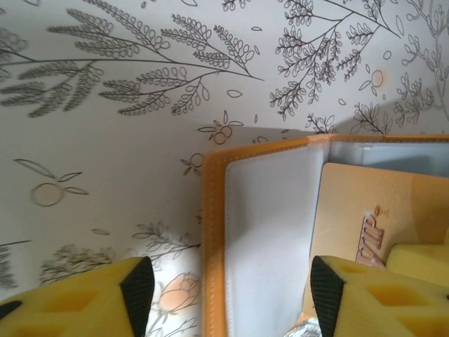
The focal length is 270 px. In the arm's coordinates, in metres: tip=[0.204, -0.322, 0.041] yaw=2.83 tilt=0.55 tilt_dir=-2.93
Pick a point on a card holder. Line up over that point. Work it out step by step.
Card holder: pixel (261, 191)
Where the gripper would land: (222, 259)
Offset right in the picture: about 0.018 m
Offset up in the picture: about 0.024 m
Picture right, in the arm's axes = (cos(yaw), sin(yaw)) = (cos(2.83), sin(2.83)) = (-0.952, 0.307)
Picture up, in the arm's axes = (-sin(yaw), cos(yaw)) = (-0.307, -0.952)
Move = offset right * picture right + offset up * picture up = 0.018 * (-0.952, 0.307) + 0.024 * (-0.307, -0.952) = (-0.025, -0.017) m
Goal = tip + move = (0.204, -0.322) + (-0.025, -0.017) = (0.179, -0.339) m
Distance to move = sqrt((-0.025)^2 + (-0.017)^2) = 0.030 m
Lined up before moving (within 0.02 m)? 0.030 >= 0.02, so no
